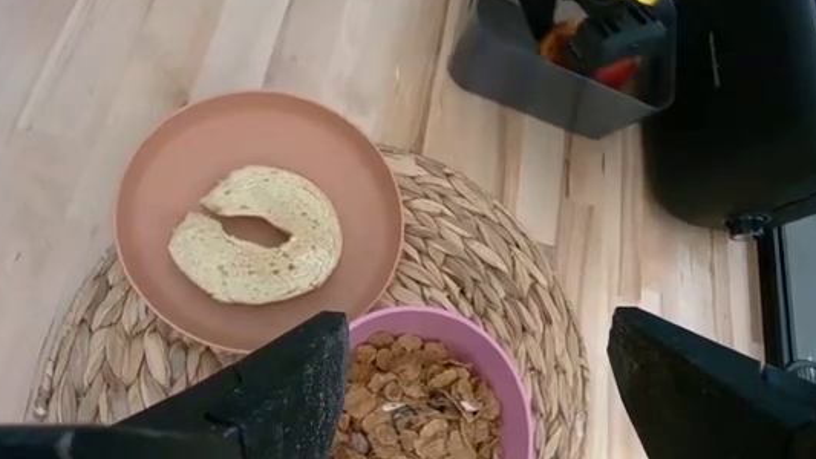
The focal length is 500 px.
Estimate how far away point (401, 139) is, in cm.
42.4
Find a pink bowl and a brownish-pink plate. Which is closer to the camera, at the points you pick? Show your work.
Pink bowl: at (430, 323), depth ≈ 31.6 cm
Brownish-pink plate: at (261, 127), depth ≈ 36.7 cm
Depths: 31.6 < 36.7
Closer: pink bowl
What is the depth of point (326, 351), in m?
0.09
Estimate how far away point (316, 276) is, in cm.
32.8
